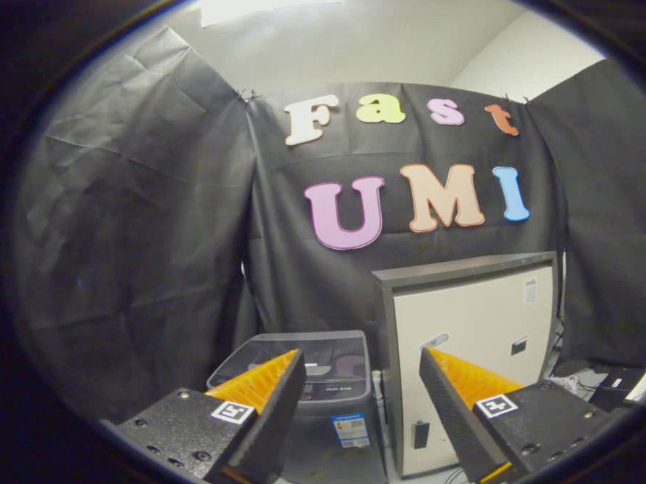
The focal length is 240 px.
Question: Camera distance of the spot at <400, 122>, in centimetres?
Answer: 89.1cm

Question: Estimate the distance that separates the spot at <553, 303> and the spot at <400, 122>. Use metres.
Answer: 0.980m

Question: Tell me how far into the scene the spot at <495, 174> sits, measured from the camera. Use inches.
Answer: 31.4in

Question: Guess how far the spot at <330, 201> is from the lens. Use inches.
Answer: 35.4in

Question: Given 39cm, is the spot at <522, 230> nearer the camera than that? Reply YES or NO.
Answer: NO

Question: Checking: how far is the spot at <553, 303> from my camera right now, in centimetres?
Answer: 29.2cm

